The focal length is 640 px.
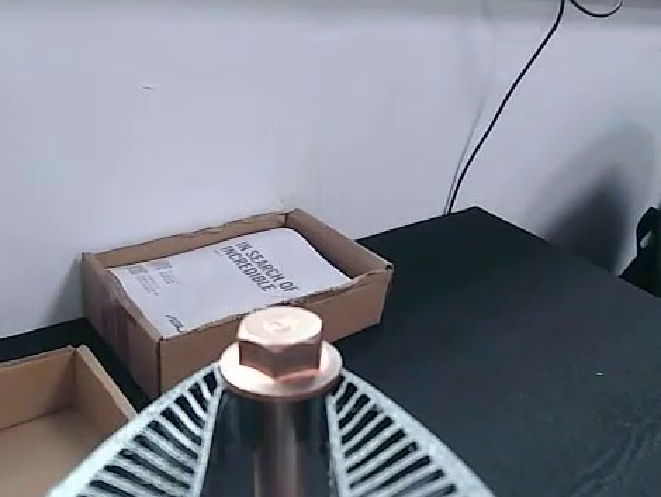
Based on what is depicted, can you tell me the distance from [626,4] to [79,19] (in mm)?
806

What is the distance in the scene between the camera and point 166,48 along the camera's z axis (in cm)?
52.1

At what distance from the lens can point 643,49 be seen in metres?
1.048

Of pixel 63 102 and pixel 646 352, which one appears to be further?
pixel 646 352

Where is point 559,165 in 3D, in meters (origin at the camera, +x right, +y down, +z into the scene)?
(0.371, -0.135, 1.047)

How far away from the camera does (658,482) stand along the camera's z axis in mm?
494

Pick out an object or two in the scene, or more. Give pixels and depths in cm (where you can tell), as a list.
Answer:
- thin dark cable [509,92]
- plain white wall [241,92]: 58.9 cm
- bolt [279,345]: 11.5 cm

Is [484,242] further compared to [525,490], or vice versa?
[484,242]

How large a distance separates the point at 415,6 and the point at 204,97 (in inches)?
10.38

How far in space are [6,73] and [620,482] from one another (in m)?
0.539

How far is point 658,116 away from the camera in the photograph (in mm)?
1206

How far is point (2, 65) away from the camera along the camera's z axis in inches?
17.49

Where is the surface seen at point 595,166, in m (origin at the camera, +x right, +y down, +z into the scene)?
(0.466, -0.143, 1.134)

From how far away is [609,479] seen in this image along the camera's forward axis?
1.592 feet

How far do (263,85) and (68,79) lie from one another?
18.3 centimetres

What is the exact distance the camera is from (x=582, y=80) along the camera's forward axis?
97.4cm

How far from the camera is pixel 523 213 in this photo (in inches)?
41.02

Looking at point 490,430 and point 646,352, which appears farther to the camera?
point 646,352
